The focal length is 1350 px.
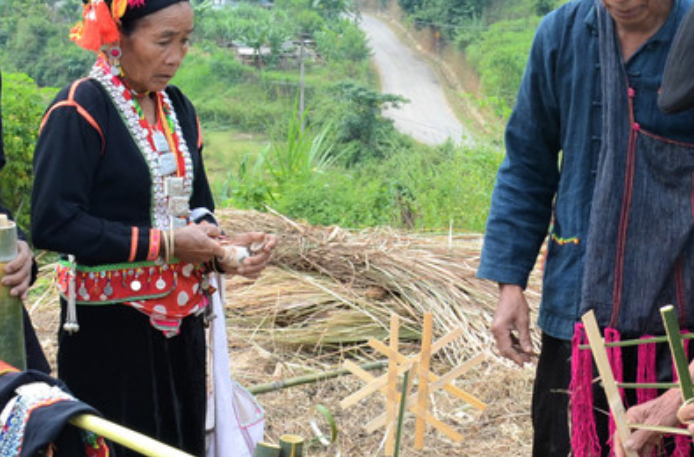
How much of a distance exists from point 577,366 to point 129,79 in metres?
1.24

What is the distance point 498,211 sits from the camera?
10.7 feet

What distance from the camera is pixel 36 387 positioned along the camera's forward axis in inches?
87.9

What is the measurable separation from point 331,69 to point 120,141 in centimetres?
3471

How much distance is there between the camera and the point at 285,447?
304 centimetres

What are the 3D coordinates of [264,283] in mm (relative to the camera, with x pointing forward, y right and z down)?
(6813, -407, 276)

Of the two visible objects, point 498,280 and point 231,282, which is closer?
point 498,280

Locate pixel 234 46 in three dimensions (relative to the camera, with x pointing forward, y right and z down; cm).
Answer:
(3937, -320, -523)

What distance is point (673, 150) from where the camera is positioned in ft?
9.59

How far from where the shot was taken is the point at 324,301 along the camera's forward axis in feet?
21.7

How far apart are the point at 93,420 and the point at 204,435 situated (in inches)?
48.4

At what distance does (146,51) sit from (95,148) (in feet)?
0.82

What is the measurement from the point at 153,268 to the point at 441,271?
3607mm

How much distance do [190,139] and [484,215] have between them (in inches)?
236

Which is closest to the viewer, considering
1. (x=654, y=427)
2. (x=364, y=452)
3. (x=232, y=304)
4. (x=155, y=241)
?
(x=654, y=427)

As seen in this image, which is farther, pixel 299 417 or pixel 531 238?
pixel 299 417

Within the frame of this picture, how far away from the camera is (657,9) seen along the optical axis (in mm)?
2950

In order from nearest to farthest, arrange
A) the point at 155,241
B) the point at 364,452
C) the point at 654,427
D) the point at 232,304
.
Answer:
the point at 654,427, the point at 155,241, the point at 364,452, the point at 232,304

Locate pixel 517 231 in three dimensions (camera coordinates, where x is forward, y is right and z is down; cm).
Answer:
(326, 41, 1)

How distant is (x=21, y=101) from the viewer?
12.9 metres

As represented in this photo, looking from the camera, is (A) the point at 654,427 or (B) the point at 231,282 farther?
(B) the point at 231,282

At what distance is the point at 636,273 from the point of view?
9.70 ft

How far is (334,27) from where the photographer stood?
130ft
